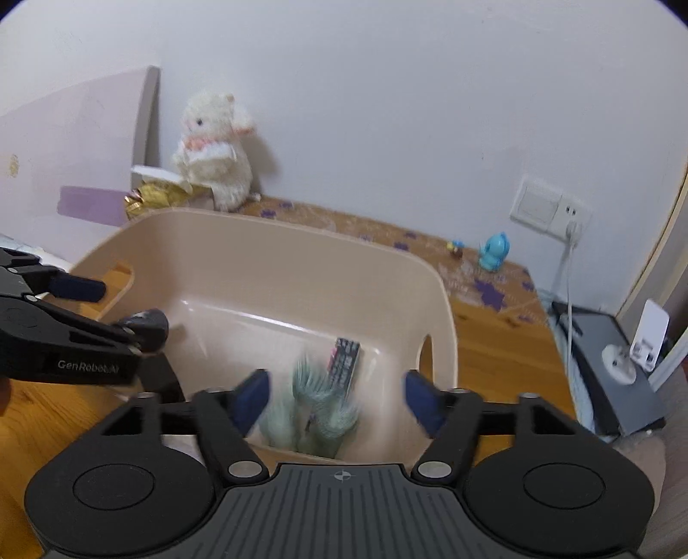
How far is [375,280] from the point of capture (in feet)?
0.974

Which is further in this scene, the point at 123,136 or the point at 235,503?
the point at 123,136

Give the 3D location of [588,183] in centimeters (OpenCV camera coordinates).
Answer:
(47.0, -22.6, 45.2)

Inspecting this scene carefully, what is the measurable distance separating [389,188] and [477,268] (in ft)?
0.715

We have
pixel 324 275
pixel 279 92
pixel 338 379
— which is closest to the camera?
pixel 338 379

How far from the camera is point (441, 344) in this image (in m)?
0.218

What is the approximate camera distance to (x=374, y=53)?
0.423m

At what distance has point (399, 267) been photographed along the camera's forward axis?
28.5 cm

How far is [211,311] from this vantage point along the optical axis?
1.122 feet

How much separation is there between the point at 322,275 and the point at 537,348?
31.9cm

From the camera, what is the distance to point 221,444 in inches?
2.55

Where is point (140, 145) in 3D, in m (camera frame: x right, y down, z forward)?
(-0.448, -0.344, 0.540)

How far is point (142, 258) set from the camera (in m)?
0.283

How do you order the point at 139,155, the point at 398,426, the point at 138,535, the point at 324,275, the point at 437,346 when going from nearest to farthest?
the point at 138,535, the point at 437,346, the point at 398,426, the point at 324,275, the point at 139,155

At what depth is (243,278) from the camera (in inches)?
12.66

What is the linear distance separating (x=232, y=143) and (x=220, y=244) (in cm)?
30.7

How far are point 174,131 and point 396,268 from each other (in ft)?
2.036

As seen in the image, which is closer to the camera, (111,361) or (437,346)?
(111,361)

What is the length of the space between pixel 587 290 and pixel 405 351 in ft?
1.891

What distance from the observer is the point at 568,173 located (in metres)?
0.456

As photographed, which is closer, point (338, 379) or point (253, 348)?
point (338, 379)

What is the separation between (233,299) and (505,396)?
0.324 metres

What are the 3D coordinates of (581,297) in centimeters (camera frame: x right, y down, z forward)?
(54.4, -0.8, 59.1)
